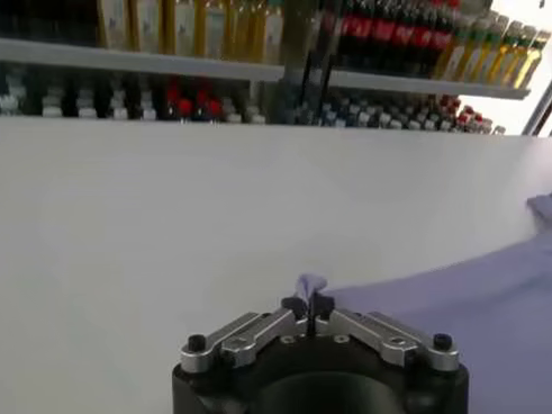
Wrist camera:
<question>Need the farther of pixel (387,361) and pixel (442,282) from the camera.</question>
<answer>pixel (442,282)</answer>
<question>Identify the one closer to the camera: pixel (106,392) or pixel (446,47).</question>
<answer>pixel (106,392)</answer>
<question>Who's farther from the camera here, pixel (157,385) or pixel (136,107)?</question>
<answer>pixel (136,107)</answer>
